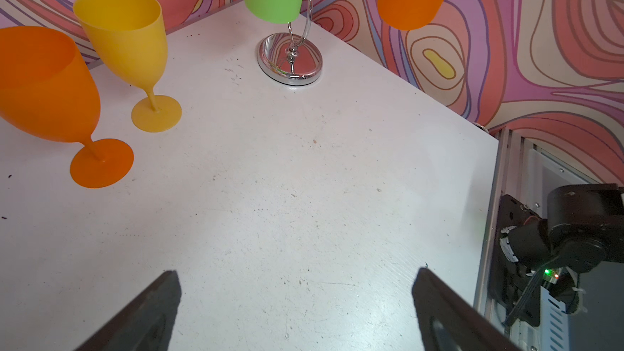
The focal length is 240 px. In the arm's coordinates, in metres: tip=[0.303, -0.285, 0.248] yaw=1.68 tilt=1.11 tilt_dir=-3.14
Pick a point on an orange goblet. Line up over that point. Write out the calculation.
Orange goblet: pixel (22, 67)
Spot straight below the gripper: (250, 321)
Gap right in the image: about -0.250 m
Gap up in the image: about 0.189 m
Image right, in the arm's axes = (cos(yaw), sin(yaw)) = (cos(1.68), sin(1.68)) = (-0.109, 0.994)
Image up, in the arm's axes = (-sin(yaw), cos(yaw)) = (-0.994, -0.109)
Move = gap right * image right + gap up * image up = -0.250 * (-0.109, 0.994) + 0.189 * (-0.994, -0.109) = (-0.161, -0.269) m
New position = tip + move = (0.303, -0.285) + (-0.161, -0.269) = (0.142, -0.554) m
Distance to move = sqrt((-0.161)^2 + (-0.269)^2) = 0.313 m
Lined up before the move (within 0.02 m)? 0.313 >= 0.02, so no
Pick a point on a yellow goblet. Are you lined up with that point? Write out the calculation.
Yellow goblet: pixel (117, 13)
Spot straight below the gripper: (250, 321)
Gap right in the image: about -0.200 m
Gap up in the image: about 0.288 m
Image right, in the arm's axes = (cos(yaw), sin(yaw)) = (cos(1.68), sin(1.68)) = (-0.109, 0.994)
Image up, in the arm's axes = (-sin(yaw), cos(yaw)) = (-0.994, -0.109)
Move = gap right * image right + gap up * image up = -0.200 * (-0.109, 0.994) + 0.288 * (-0.994, -0.109) = (-0.264, -0.230) m
New position = tip + move = (0.303, -0.285) + (-0.264, -0.230) = (0.039, -0.515) m
Distance to move = sqrt((-0.264)^2 + (-0.230)^2) = 0.350 m
Lined up (within 0.02 m)? 0.350 >= 0.02, so no
